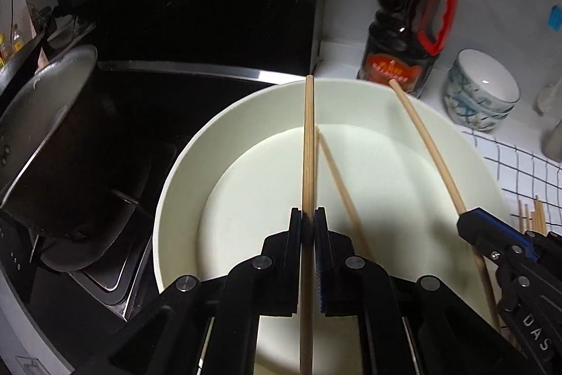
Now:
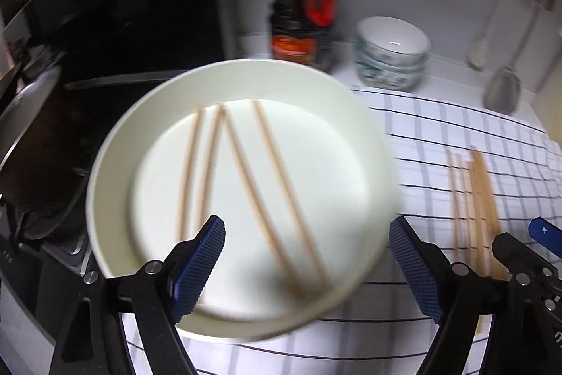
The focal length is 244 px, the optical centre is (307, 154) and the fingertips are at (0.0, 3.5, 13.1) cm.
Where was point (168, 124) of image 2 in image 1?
[247, 143]
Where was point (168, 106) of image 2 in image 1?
[252, 121]
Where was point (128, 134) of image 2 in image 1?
[202, 152]
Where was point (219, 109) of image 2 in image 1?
[313, 133]
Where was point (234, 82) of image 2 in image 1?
[335, 104]
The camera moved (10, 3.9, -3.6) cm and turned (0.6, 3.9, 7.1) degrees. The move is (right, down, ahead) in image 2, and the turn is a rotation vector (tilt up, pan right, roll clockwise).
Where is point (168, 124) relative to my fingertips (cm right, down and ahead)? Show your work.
Same point in image 1: (247, 143)
Lens distortion: too large to triangulate
Depth ≈ 27.6 cm
Right of the camera ≈ -17.9 cm
Down from the camera ≈ -3.8 cm
Offset = (right, down, depth) − fingertips = (-17.9, -3.8, 27.6) − (0.0, 3.5, 13.1) = (-17.9, -7.3, 14.5) cm
Between the fingers? no
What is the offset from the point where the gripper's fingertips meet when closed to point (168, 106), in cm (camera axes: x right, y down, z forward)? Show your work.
Same point in image 1: (252, 121)
Lens distortion: too large to triangulate
Depth ≈ 26.5 cm
Right of the camera ≈ -17.4 cm
Down from the camera ≈ -6.0 cm
Offset = (right, down, depth) − fingertips = (-17.4, -6.0, 26.5) − (0.0, 3.5, 13.1) = (-17.4, -9.5, 13.4) cm
Between the fingers? no
